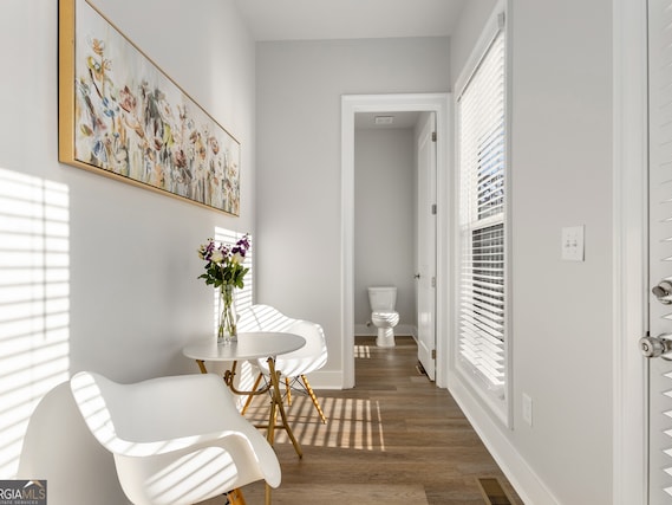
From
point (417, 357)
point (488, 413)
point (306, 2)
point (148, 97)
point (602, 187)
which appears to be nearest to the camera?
point (602, 187)

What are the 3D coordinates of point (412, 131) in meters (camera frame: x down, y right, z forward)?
(-1.61, 1.03, 5.43)

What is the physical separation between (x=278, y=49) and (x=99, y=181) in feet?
8.06

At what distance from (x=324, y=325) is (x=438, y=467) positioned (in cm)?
154

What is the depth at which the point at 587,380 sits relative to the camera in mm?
1339

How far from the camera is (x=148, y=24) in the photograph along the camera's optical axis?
5.89 feet

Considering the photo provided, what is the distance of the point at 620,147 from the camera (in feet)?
3.75

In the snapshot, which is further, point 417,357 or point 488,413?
point 417,357

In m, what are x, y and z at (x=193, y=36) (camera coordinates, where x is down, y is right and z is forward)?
(-1.17, -0.77, 2.25)

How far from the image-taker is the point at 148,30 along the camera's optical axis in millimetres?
1793

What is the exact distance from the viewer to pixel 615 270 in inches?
46.0

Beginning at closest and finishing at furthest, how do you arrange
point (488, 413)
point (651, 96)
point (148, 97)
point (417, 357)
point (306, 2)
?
point (651, 96), point (148, 97), point (488, 413), point (306, 2), point (417, 357)

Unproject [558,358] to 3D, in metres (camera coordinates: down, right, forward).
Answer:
(0.41, 0.85, 1.54)

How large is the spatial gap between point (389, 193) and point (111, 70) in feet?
14.1

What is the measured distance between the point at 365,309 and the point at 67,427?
172 inches

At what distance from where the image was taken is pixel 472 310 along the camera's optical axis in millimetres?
2683

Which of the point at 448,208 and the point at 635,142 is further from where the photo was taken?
the point at 448,208

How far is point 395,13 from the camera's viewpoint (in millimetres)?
3049

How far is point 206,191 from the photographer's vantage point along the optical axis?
2357mm

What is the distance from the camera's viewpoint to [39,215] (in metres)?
1.21

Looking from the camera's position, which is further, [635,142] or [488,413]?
[488,413]

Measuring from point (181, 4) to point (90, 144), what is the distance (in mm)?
1165

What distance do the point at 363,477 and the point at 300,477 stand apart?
308 millimetres
